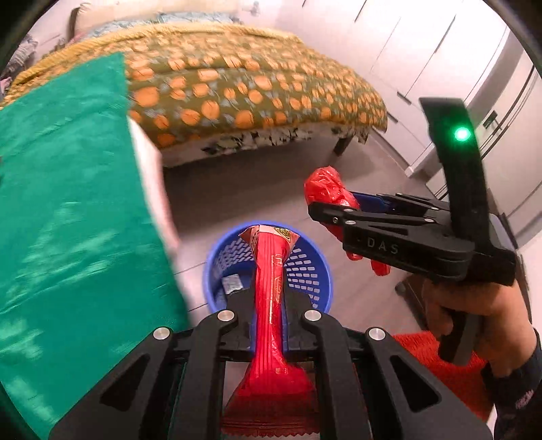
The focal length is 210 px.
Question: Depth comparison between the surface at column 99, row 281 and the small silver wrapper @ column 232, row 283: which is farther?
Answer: small silver wrapper @ column 232, row 283

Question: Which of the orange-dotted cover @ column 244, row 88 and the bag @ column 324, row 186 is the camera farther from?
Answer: orange-dotted cover

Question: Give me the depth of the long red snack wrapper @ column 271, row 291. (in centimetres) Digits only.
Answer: 9.9

